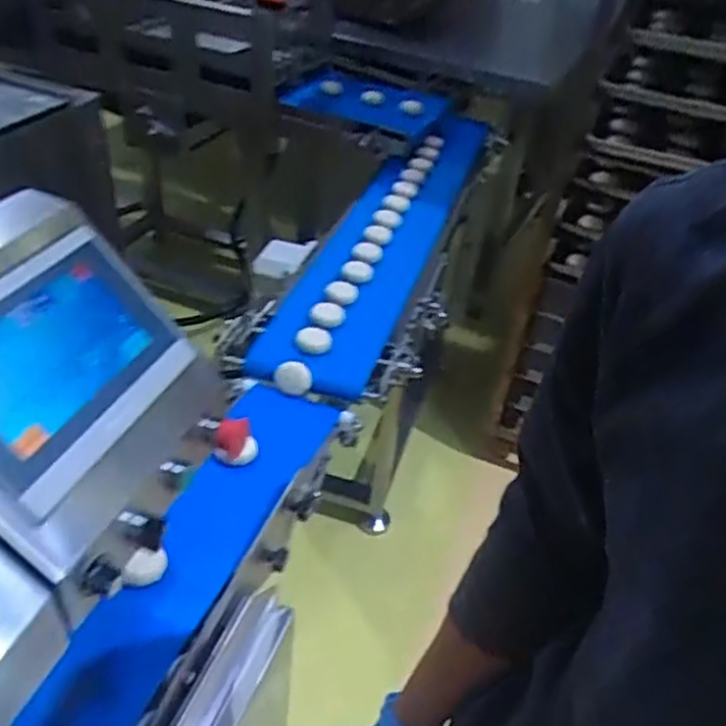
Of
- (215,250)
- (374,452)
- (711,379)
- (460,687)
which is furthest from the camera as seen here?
(215,250)

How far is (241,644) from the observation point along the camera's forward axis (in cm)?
76.4

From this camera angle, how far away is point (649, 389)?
0.271 metres

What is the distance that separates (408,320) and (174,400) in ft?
2.192

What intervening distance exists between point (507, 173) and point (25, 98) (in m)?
1.163

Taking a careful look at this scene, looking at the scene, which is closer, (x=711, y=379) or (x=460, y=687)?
(x=711, y=379)

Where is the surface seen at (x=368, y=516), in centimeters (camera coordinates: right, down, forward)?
(1.3, 37.6, 166.2)

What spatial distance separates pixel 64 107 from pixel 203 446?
1108 mm

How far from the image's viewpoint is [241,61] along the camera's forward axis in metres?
1.500

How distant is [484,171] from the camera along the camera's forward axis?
172.9cm

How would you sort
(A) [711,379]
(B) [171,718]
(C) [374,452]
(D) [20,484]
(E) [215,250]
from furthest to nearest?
(E) [215,250] → (C) [374,452] → (B) [171,718] → (D) [20,484] → (A) [711,379]

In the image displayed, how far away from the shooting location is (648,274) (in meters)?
0.280

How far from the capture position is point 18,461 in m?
0.472

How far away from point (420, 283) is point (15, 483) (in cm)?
92.6

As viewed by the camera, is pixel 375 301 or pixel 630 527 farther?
pixel 375 301

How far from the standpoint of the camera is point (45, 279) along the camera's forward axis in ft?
1.722

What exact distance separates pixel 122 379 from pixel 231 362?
0.507 metres

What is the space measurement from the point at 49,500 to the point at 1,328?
0.130 meters

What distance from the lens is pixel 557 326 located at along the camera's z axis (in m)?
1.497

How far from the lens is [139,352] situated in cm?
57.2

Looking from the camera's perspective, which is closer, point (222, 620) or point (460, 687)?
point (460, 687)

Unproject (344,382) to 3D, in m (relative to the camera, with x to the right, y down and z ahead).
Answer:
(-0.029, 0.031, 1.100)

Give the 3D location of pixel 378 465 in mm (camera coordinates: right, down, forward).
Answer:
(38, 257, 1701)
